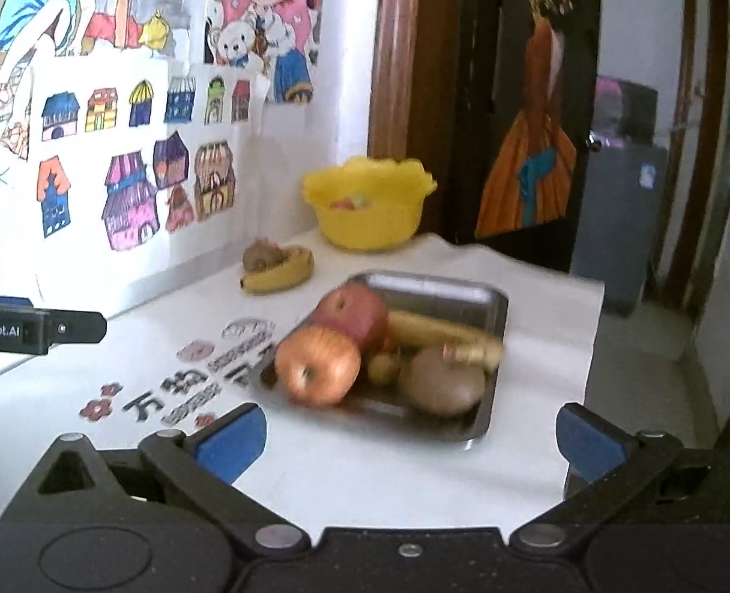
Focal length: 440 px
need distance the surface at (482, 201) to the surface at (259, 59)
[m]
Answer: Around 0.684 metres.
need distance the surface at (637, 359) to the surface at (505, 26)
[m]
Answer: Around 1.427 metres.
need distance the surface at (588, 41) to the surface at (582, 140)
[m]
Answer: Around 0.370 metres.
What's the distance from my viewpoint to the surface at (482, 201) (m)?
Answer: Around 1.082 metres.
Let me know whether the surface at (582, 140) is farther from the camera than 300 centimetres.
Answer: No.
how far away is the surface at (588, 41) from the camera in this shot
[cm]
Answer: Around 123.3 centimetres.
